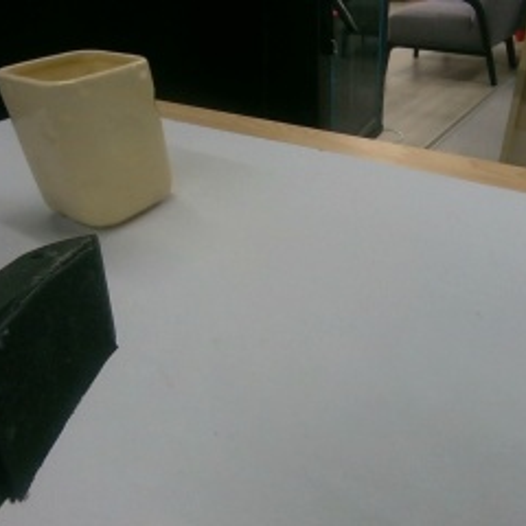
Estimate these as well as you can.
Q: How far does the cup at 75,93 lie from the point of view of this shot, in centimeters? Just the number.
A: 30.0
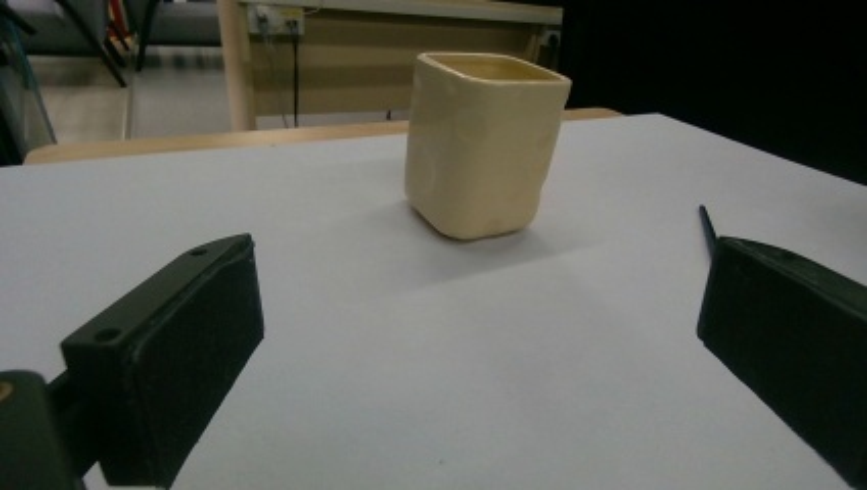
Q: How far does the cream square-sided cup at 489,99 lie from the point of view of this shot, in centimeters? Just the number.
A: 25.3
